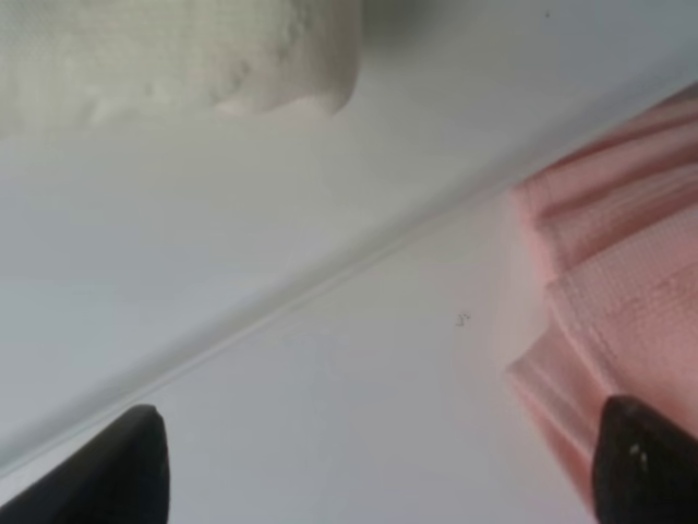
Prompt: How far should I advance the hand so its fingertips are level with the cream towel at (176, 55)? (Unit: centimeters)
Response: I'd say 1.4cm.

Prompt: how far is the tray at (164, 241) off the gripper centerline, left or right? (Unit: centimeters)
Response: 5.9cm to the left, roughly.

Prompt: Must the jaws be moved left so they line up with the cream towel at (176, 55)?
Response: Yes

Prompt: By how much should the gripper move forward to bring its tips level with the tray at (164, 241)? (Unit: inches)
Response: 3.2in or so.

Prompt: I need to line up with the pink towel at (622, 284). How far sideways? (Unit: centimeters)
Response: 8.0cm to the right, approximately.

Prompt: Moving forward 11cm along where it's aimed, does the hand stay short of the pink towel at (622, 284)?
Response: No

